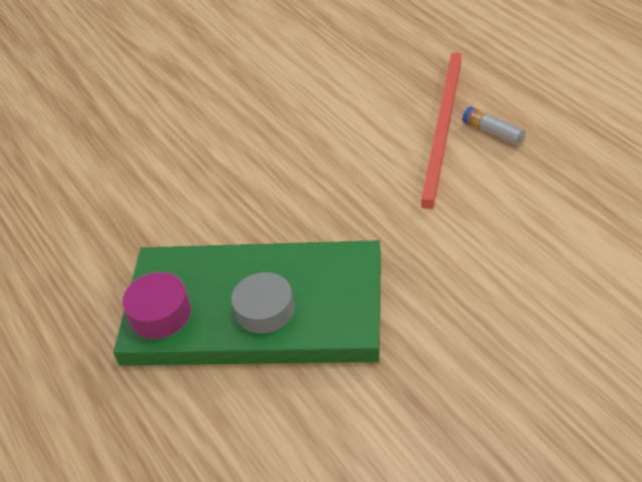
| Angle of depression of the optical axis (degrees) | 46 degrees |
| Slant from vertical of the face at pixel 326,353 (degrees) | 1 degree |
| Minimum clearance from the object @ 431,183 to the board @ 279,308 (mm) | 53 mm |
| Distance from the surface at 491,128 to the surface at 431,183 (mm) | 74 mm |
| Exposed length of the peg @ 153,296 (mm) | 18 mm |
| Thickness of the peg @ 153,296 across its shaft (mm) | 41 mm |
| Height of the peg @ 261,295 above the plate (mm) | 15 mm |
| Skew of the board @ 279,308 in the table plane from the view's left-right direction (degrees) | 3 degrees |
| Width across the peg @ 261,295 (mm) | 39 mm |
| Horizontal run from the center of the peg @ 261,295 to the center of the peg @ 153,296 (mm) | 70 mm |
